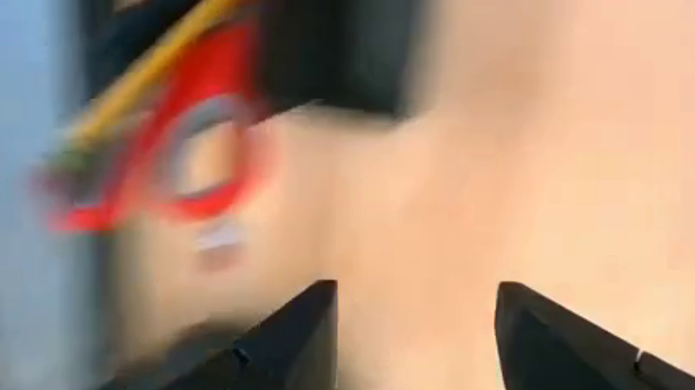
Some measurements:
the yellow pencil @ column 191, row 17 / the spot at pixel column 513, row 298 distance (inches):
6.1
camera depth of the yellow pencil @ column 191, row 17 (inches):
7.6
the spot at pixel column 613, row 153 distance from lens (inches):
10.0
